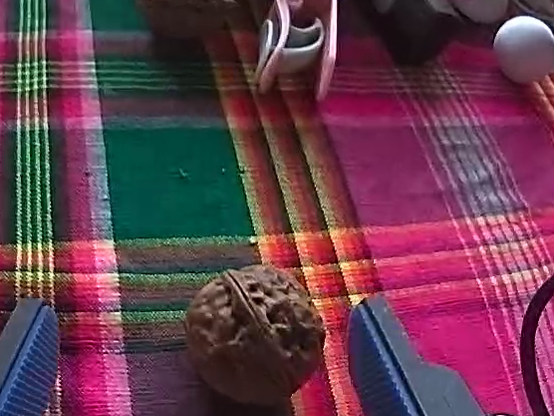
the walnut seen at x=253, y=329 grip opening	3cm
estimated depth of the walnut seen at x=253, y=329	12cm
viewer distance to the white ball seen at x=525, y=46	21cm
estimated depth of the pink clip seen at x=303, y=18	20cm
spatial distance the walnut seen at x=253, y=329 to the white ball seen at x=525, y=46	16cm
